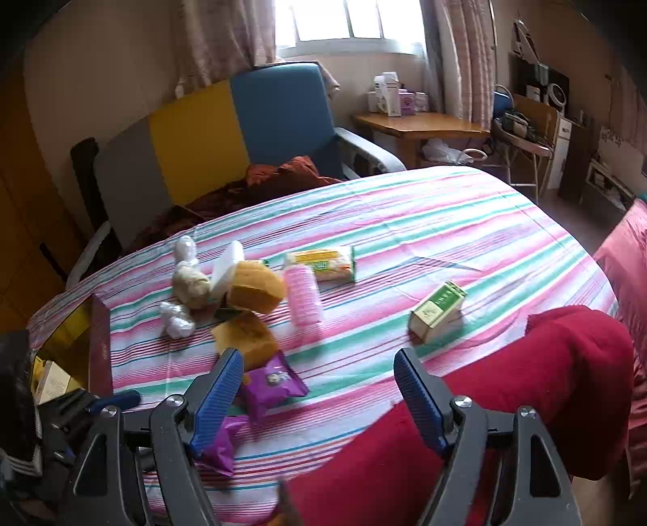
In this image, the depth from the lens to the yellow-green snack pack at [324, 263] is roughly 13 inches.
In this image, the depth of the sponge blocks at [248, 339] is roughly 10 inches.
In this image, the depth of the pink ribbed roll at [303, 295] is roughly 10 inches.
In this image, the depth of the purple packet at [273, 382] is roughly 9 inches.
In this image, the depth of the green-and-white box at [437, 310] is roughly 10 inches.
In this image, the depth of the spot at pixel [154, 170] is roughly 32 inches.
